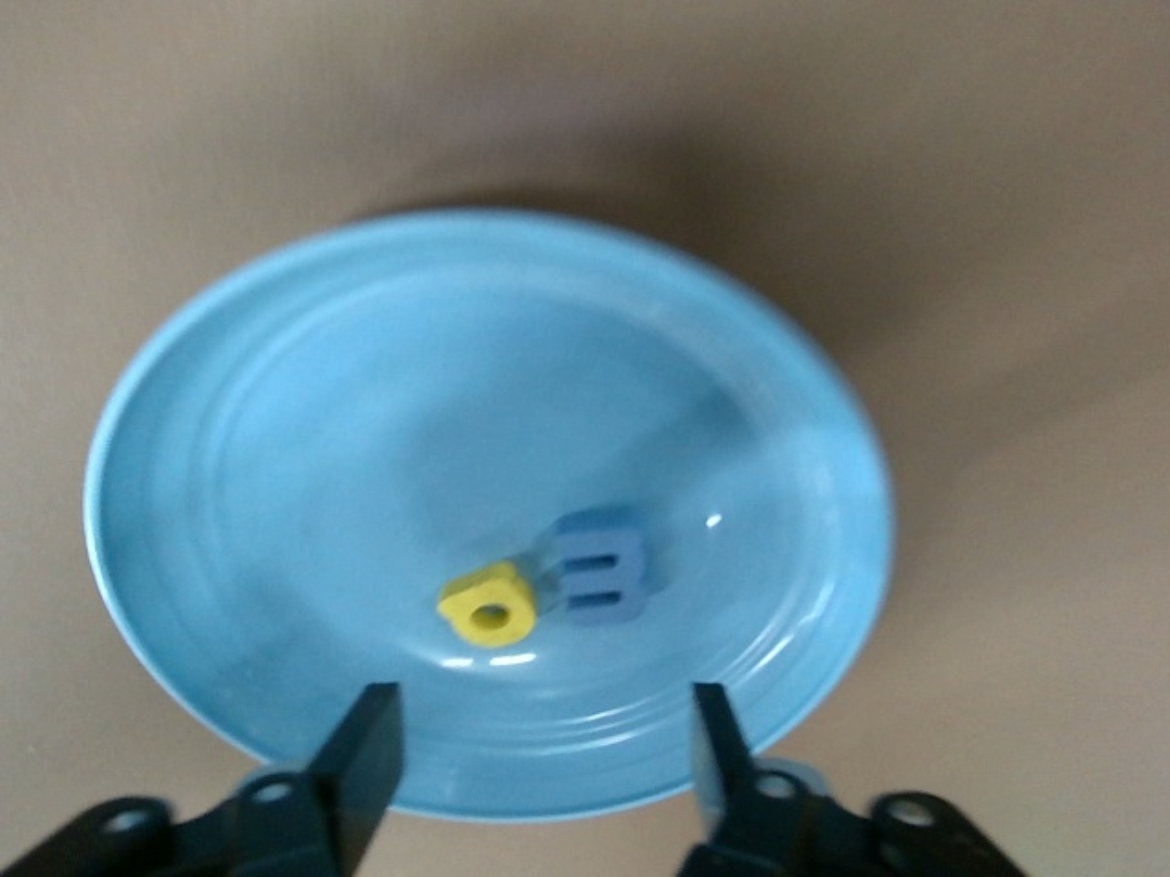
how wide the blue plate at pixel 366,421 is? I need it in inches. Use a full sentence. The width across the blue plate at pixel 366,421 works out to 7.4 in.
